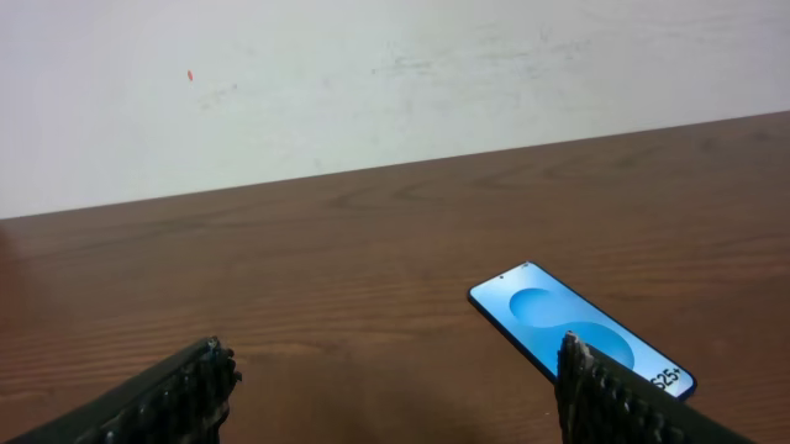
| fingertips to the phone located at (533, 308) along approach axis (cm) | 18.9 |
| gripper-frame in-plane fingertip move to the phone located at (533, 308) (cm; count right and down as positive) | [11.0, 13.3] |
